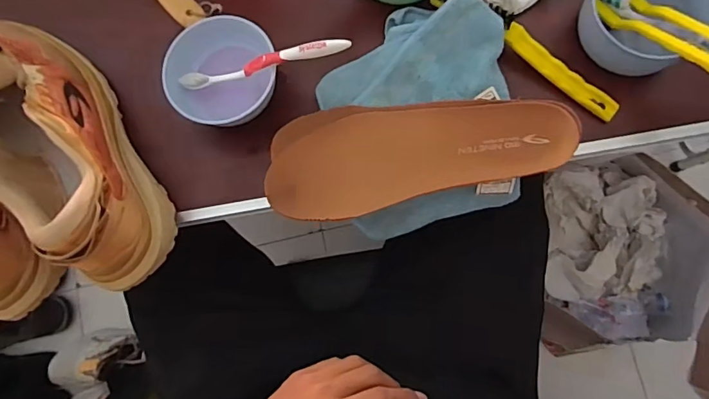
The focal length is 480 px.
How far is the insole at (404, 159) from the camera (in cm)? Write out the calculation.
Edges: (264, 183), (579, 120)
Actual size across the view ≈ 31.8 cm
Apparent size = √((579 - 264)² + (183 - 120)²) = 321 px
Depth = focal length × actual size / apparent size = 480 × 31.8 / 321 = 47.6 cm
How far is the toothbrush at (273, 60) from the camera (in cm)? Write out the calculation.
Edges: (181, 84), (350, 40)
Actual size across the view ≈ 17.1 cm
Apparent size = √((350 - 181)² + (84 - 40)²) = 175 px
Depth = focal length × actual size / apparent size = 480 × 17.1 / 175 = 46.9 cm
